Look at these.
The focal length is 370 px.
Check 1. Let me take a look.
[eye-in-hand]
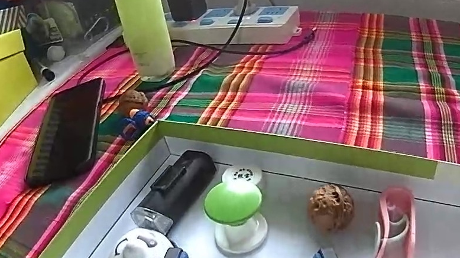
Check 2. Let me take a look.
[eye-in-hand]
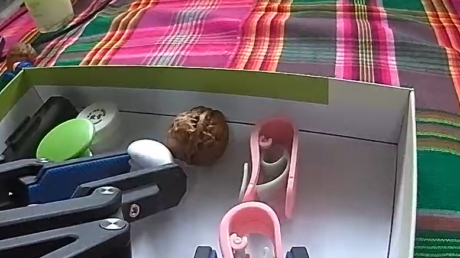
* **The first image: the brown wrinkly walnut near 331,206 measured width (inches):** 1.1
